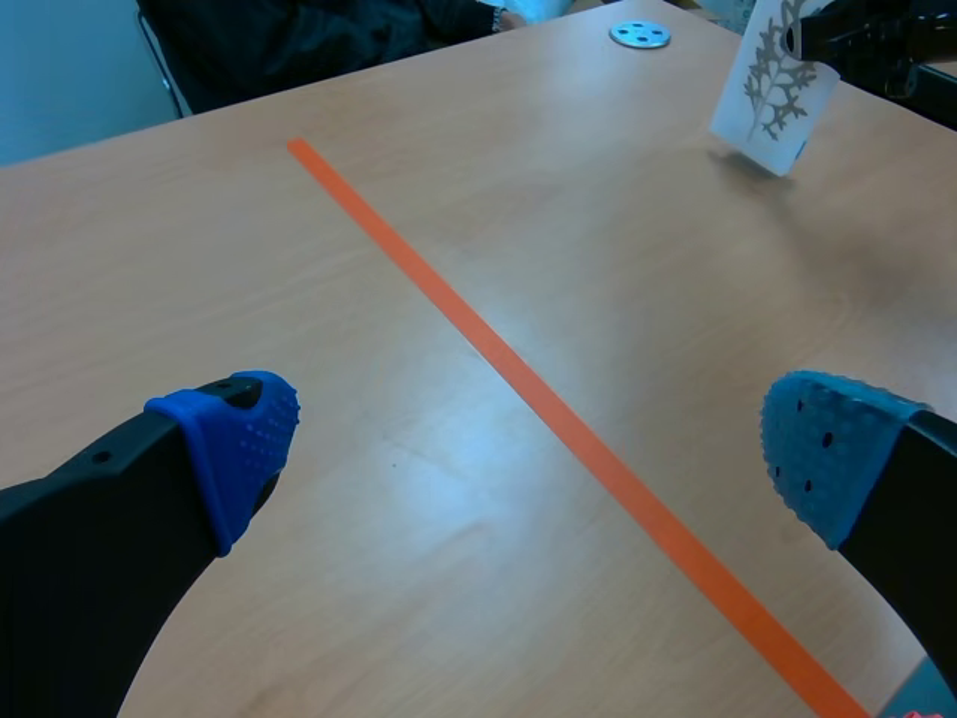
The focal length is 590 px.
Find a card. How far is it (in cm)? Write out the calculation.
Position in the image: (770, 83)
Endpoints: (734, 61), (829, 98)
Size in pixels = √((829 − 734)² + (98 − 61)²) = 102 px
Real size ≈ 8.7 cm
Depth = focal length × real size ÷ size in pixels = 590 × 8.7 ÷ 102 = 50.3 cm
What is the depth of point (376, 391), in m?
0.37
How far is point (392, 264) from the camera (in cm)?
43.5
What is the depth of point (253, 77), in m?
0.79
